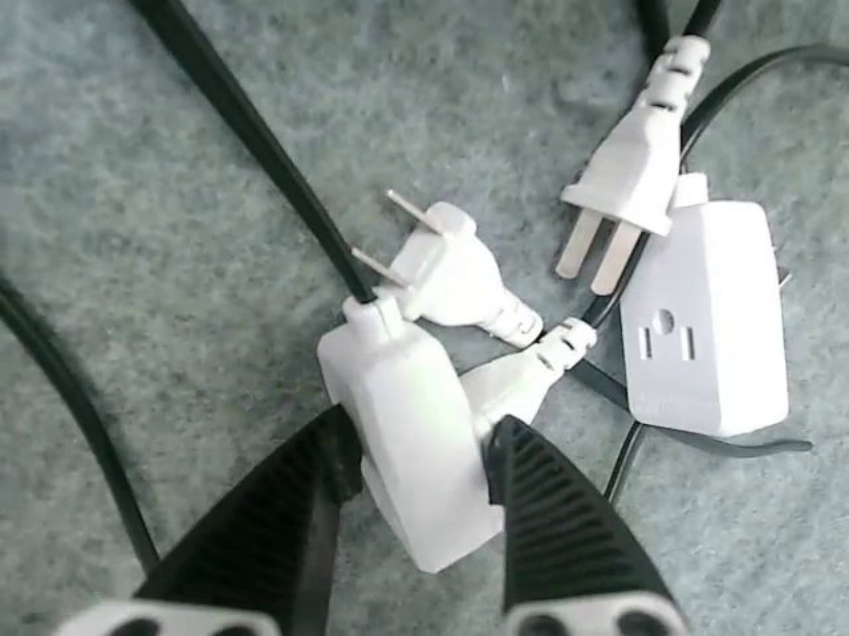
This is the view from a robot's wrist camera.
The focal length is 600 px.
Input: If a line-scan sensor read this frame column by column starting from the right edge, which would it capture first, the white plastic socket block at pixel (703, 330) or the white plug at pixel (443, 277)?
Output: the white plastic socket block
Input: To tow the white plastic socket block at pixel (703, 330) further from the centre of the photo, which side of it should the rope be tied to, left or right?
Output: right
